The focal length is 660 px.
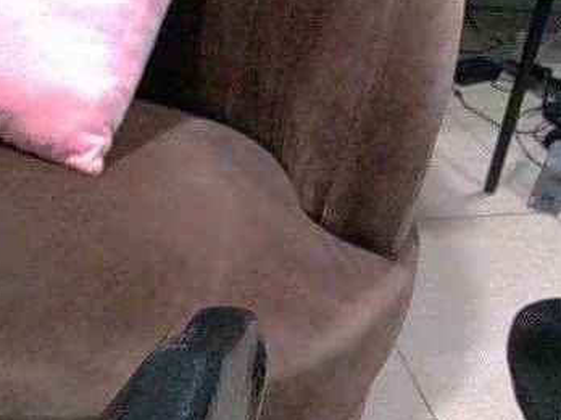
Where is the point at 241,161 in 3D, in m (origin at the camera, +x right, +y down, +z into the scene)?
(-0.046, -0.057, 0.816)

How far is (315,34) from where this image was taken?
718 millimetres

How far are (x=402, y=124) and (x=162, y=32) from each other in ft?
1.304

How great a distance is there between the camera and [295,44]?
0.761 m

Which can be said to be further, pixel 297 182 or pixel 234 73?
pixel 234 73

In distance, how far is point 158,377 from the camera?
76 mm

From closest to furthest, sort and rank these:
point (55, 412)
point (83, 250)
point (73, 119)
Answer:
point (55, 412)
point (83, 250)
point (73, 119)

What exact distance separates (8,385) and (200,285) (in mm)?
174

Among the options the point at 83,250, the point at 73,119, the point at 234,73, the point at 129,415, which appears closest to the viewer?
the point at 129,415

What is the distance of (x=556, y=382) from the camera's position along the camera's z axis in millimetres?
85

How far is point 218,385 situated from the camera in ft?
0.240

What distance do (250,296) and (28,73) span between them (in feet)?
1.063

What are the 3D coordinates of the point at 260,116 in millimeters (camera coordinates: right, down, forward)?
(-24, -116, 856)

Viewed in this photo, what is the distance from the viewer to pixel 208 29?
879 mm

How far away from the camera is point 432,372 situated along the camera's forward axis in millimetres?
1063

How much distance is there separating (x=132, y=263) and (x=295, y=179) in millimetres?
235

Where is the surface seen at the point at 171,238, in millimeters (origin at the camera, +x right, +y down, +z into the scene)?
(-103, 29, 641)

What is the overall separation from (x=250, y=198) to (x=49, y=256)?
0.750 feet

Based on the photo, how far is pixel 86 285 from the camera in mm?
580

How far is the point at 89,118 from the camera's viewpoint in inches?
27.96

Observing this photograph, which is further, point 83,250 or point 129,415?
point 83,250

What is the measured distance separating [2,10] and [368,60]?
376mm

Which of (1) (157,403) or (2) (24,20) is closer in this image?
(1) (157,403)
